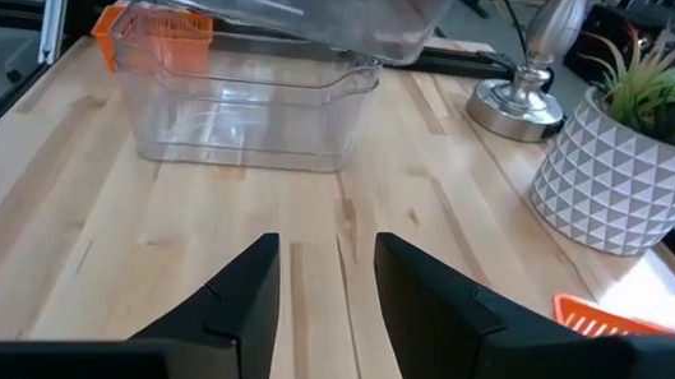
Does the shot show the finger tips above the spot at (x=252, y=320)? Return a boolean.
true
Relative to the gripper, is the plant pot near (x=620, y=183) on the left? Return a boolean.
false
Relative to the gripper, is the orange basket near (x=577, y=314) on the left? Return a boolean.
false
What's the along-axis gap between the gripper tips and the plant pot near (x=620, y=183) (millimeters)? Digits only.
256
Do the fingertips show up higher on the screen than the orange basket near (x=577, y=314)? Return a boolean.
true
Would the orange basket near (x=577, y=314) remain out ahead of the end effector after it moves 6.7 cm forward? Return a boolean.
true
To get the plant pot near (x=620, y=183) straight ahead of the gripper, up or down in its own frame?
down
